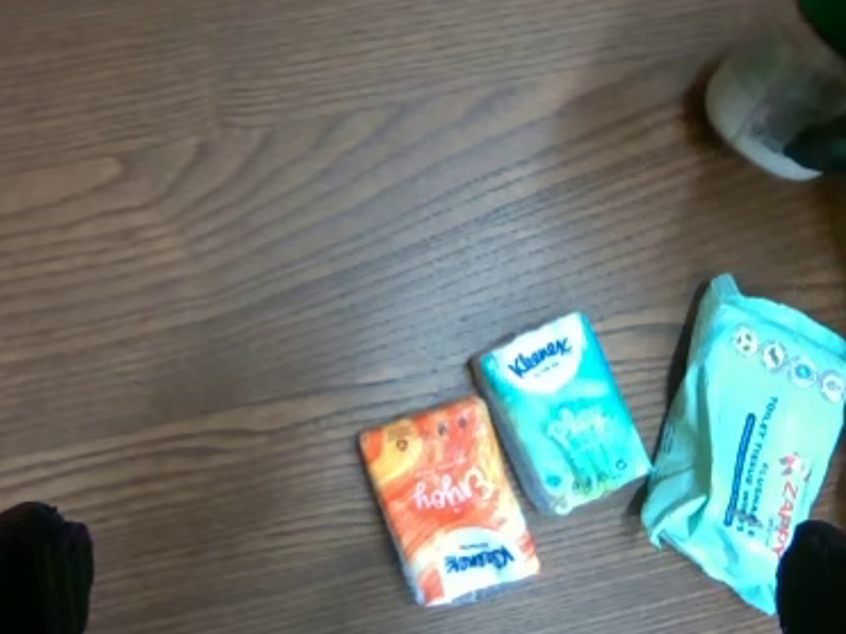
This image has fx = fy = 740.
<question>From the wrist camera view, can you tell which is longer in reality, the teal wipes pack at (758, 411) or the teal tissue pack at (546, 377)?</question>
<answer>teal wipes pack</answer>
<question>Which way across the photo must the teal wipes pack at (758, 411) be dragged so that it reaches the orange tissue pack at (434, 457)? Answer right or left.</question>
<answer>left</answer>
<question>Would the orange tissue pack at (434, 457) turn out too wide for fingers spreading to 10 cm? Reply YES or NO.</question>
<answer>NO</answer>
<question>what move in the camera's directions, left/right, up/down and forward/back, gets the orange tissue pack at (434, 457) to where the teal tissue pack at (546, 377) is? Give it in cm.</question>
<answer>right by 4.6, up by 3.0 and forward by 1.0</answer>
